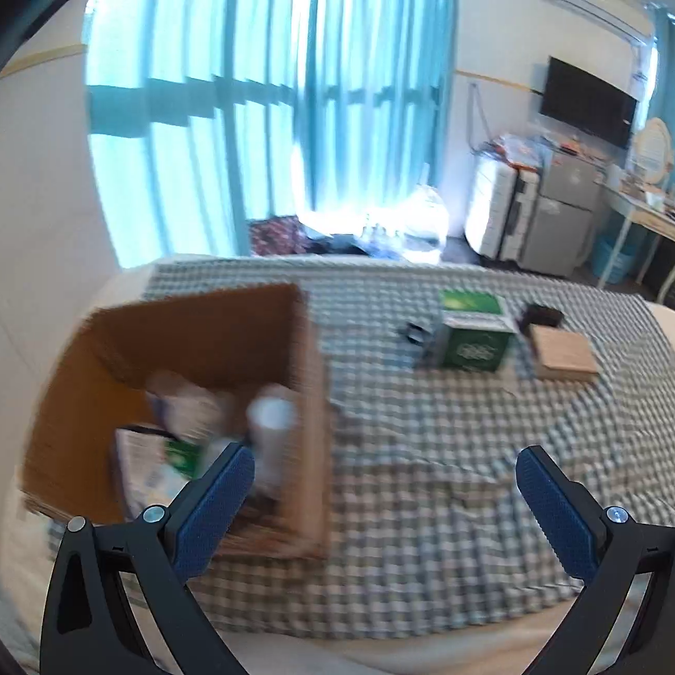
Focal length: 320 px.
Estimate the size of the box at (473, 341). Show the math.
Actual size ≈ 9.5 cm
Opposite edges: (470, 369), (480, 292)
Size in pixels = √((480 − 470)² + (369 − 292)²) = 78 px
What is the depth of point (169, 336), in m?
0.250
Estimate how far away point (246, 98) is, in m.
0.928
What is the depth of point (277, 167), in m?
1.428
